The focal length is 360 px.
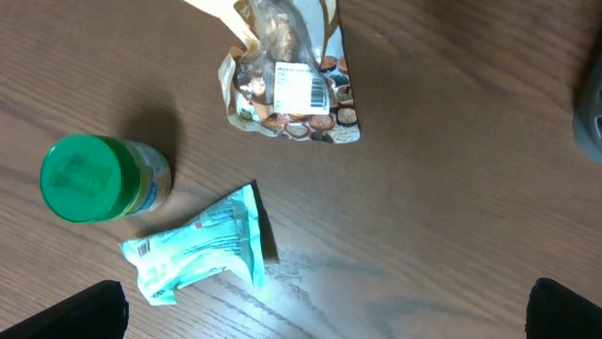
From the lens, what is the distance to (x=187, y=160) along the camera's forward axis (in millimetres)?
337

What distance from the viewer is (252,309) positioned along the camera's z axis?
1.073 feet

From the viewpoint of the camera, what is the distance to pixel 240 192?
320 millimetres

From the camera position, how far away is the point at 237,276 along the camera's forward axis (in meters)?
0.330

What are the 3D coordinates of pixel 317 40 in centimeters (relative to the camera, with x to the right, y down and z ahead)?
(1.4, -11.2, 31.6)

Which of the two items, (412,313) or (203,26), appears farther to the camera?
(203,26)

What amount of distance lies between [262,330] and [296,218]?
10.7 cm

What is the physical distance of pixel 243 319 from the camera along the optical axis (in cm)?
32.8

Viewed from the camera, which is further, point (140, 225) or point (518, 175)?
point (140, 225)

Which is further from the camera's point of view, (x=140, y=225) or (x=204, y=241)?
(x=140, y=225)

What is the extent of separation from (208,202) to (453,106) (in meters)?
0.236

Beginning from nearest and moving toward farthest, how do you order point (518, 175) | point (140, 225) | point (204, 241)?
point (204, 241)
point (518, 175)
point (140, 225)

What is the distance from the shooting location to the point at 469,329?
1.012 feet

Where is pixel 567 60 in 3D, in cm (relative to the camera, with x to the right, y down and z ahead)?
(22.6, -9.3, 30.8)

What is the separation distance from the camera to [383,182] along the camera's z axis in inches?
12.57

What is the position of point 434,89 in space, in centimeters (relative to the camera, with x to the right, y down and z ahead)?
(11.7, -7.0, 31.7)

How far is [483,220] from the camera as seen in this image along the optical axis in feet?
1.018

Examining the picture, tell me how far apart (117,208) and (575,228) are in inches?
14.54

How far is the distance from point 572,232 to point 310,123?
0.240 m

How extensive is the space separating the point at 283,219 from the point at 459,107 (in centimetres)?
18.3

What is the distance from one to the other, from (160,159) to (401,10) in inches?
9.94

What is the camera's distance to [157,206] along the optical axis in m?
0.329

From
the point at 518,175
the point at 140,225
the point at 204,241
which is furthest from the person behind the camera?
the point at 140,225
